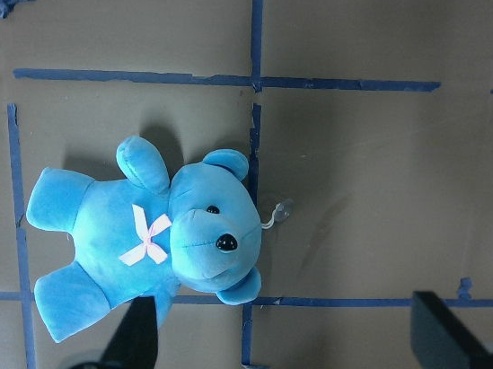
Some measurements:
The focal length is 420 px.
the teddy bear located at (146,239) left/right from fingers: left by 10.6 centimetres
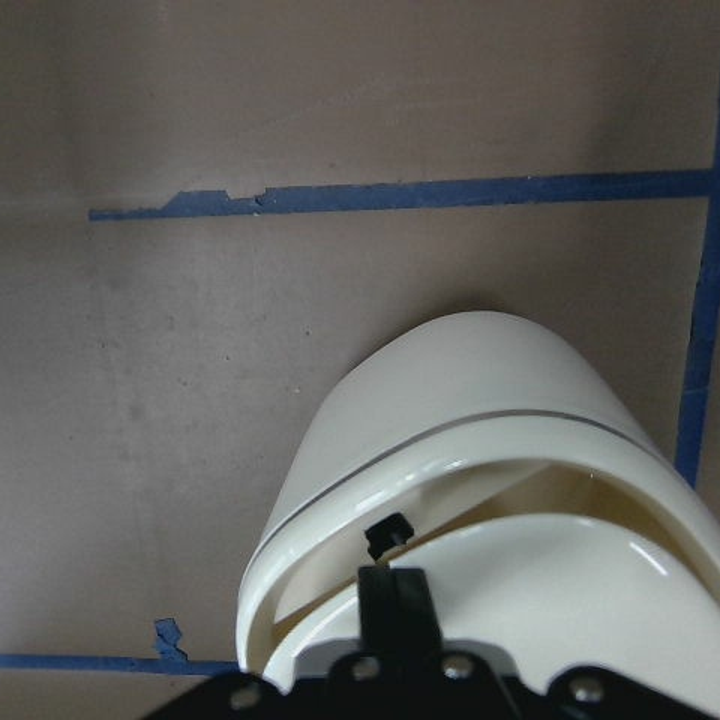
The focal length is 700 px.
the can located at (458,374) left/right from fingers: right by 2.4 centimetres
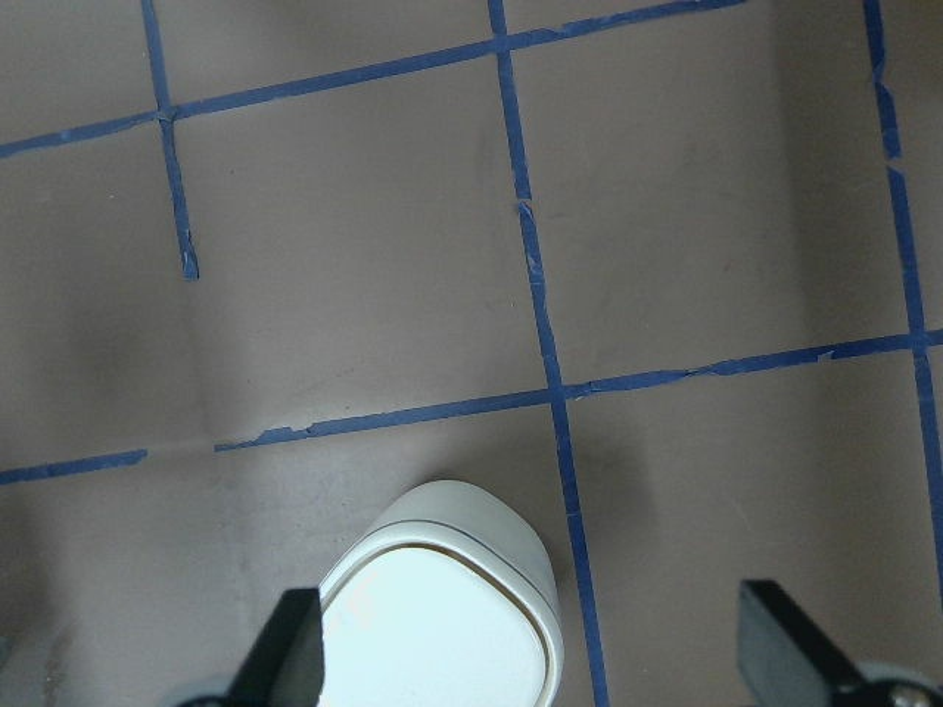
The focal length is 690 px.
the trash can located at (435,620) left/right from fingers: left by 3.2 centimetres
